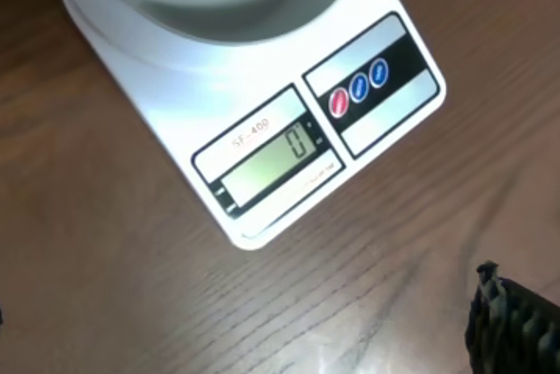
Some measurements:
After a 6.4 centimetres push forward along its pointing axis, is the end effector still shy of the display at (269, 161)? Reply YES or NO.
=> YES.
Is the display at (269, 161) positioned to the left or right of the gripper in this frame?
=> right
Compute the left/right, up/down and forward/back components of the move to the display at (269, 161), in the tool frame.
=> 1.7 centimetres right, 6.2 centimetres down, 16.0 centimetres forward.
